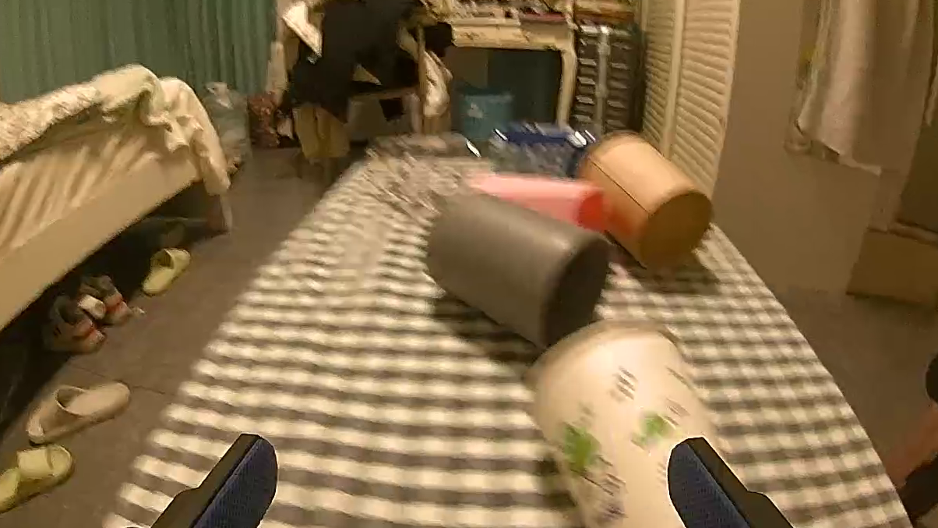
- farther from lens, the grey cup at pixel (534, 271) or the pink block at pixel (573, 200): pink block
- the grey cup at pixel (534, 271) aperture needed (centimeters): 6
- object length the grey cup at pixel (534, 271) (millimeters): 110
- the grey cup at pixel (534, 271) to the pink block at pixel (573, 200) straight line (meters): 0.10
